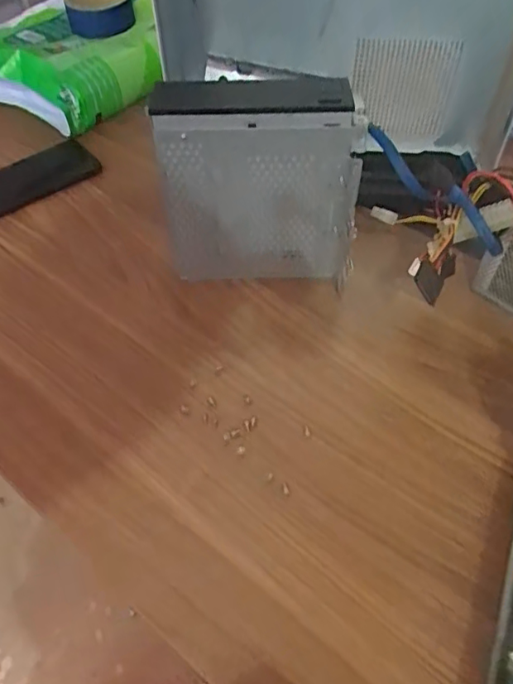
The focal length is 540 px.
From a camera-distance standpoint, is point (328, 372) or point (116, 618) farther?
point (116, 618)

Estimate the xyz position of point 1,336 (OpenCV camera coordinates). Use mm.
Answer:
(-223, -5, 470)

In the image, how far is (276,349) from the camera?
17.86 inches

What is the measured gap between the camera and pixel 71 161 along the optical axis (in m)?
0.613

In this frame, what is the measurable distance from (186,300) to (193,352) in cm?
6.3

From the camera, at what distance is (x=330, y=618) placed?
12.88 inches

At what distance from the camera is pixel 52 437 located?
410mm

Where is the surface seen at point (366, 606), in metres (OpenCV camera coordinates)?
(0.068, 0.163, 0.331)

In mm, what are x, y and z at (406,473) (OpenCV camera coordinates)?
(108, 94, 387)

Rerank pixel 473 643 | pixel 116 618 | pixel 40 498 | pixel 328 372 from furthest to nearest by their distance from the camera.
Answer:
pixel 116 618, pixel 328 372, pixel 40 498, pixel 473 643

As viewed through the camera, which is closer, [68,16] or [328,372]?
[328,372]

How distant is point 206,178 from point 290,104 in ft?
0.307

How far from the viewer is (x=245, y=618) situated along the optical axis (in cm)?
32.5

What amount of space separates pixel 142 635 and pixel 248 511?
30.97 inches

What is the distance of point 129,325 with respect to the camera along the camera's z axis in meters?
0.471

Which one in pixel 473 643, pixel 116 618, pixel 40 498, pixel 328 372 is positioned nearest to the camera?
pixel 473 643

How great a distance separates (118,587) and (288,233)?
0.308 m

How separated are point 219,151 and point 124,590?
315 millimetres

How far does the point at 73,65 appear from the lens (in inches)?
27.05

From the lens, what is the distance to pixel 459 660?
12.39 inches

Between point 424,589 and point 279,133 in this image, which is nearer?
point 424,589

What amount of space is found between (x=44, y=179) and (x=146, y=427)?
14.21 inches

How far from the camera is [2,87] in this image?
2.250ft
